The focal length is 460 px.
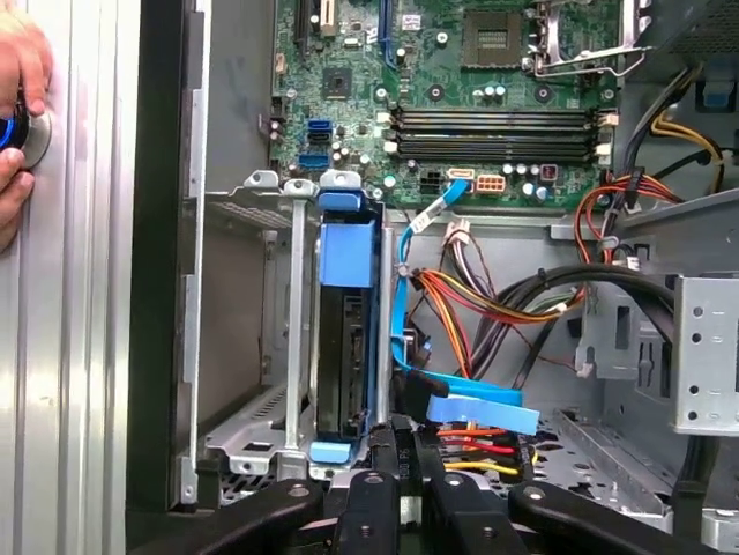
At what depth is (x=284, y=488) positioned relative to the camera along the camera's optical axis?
10.8 centimetres

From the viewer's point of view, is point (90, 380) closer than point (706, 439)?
No

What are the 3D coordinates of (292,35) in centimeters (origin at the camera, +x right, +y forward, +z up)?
(-5.6, 33.3, 18.2)

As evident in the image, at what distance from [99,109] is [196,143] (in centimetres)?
24.9

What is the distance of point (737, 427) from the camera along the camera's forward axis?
6.81 inches

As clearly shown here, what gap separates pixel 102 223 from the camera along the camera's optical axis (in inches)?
14.51

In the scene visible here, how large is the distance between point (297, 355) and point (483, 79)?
242 mm

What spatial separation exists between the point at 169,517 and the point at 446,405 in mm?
122

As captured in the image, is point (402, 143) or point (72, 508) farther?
point (72, 508)

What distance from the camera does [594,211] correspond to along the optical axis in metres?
0.320

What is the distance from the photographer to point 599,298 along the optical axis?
27.6 cm

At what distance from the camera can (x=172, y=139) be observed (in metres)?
0.181

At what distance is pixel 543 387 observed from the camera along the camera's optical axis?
1.094 ft

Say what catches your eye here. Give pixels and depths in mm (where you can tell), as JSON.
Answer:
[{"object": "metal drive cage", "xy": [247, 439], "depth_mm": 214}, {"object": "blue cable plug", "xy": [479, 411]}, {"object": "disk", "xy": [345, 346], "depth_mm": 196}]

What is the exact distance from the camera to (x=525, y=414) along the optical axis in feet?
0.516

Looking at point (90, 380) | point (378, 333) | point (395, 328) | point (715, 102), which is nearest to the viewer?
point (378, 333)

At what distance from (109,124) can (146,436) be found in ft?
0.957

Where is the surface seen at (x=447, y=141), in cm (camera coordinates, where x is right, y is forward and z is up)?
(5.5, 32.0, 9.9)
